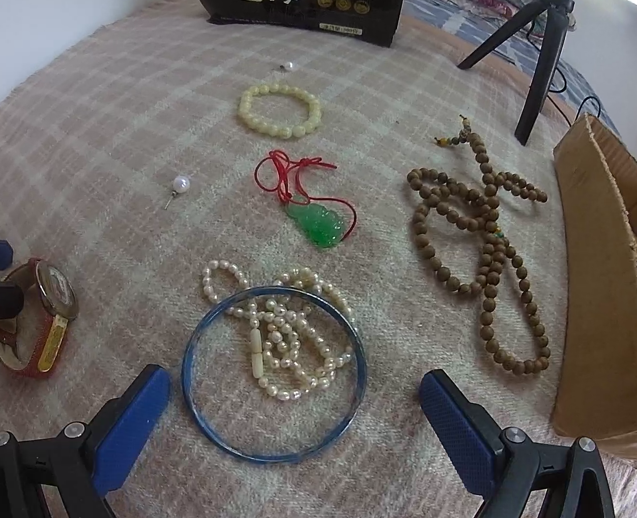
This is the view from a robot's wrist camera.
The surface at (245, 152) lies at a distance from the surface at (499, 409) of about 18.5 cm.
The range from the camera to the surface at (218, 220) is 13.6 cm.
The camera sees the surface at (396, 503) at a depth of 8.7 cm.
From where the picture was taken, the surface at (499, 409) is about 10.8 cm away.
